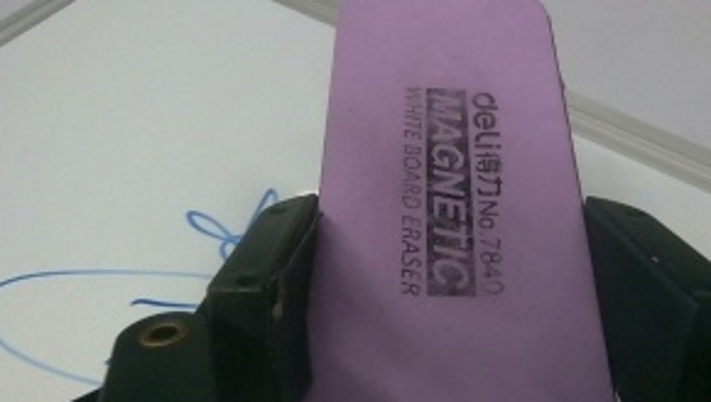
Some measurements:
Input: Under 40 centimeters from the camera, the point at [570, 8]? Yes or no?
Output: Yes.
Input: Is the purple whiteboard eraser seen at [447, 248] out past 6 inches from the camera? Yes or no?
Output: No.
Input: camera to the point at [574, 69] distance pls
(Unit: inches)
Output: Approximately 9.0 inches.
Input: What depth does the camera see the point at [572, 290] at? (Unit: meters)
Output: Approximately 0.085 meters.
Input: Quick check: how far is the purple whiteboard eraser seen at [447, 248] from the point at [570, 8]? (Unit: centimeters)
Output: Approximately 21.2 centimeters.
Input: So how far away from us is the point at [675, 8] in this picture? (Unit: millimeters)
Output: Approximately 244 millimeters.
